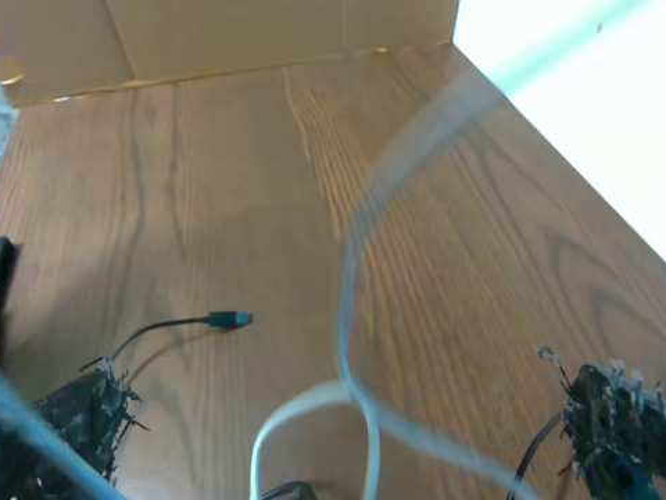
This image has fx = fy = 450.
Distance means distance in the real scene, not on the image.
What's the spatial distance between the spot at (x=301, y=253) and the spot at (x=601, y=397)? approx. 46.4 cm
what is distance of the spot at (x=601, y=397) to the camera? approx. 8.0 cm
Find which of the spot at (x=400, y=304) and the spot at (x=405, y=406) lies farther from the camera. the spot at (x=400, y=304)
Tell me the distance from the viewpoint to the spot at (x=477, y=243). approx. 53.7 cm
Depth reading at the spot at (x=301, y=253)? approx. 53.6 cm
